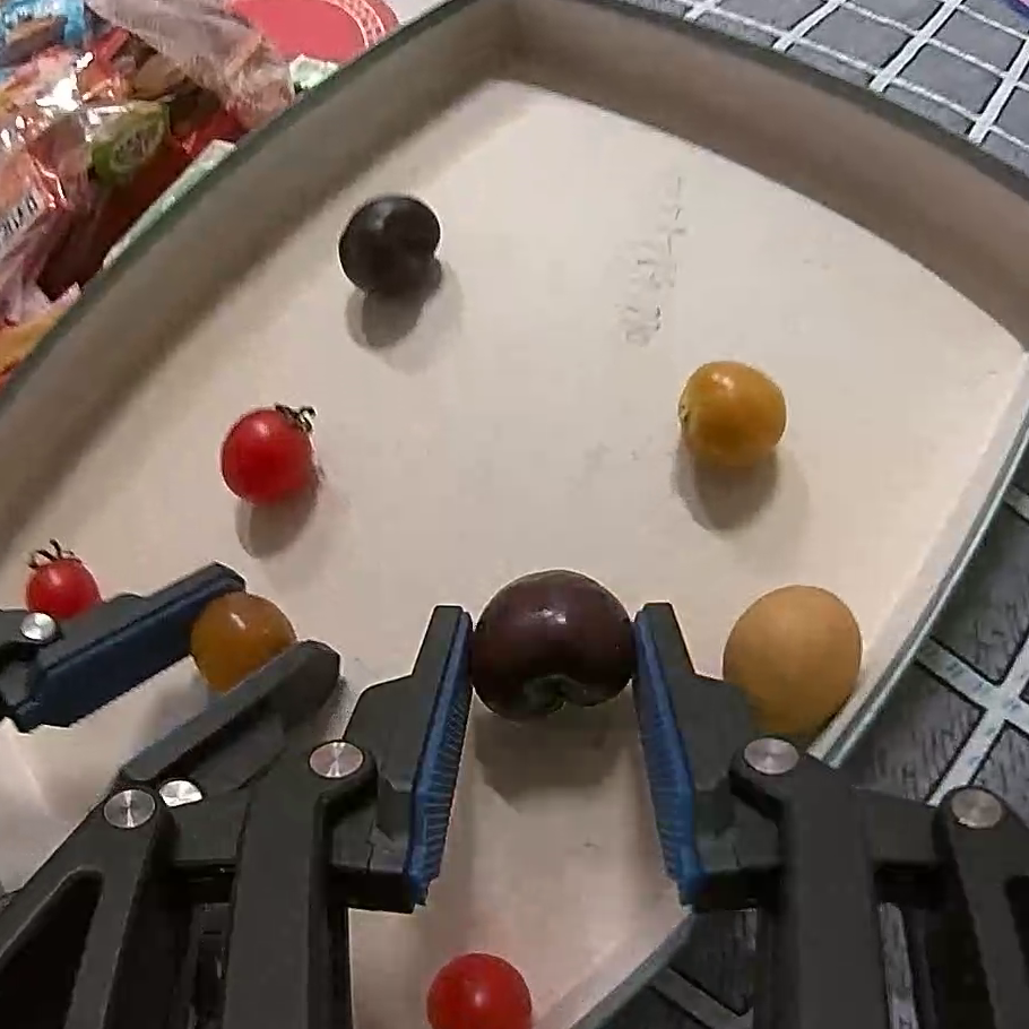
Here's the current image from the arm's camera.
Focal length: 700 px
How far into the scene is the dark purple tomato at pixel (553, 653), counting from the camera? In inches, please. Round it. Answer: around 4 in
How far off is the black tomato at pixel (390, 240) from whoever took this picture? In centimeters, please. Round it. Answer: around 16 cm
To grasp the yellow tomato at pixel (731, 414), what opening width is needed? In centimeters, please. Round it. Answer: around 2 cm
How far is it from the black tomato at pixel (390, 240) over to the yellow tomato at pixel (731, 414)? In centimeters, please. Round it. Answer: around 9 cm
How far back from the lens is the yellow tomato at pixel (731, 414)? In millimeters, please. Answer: around 130 mm
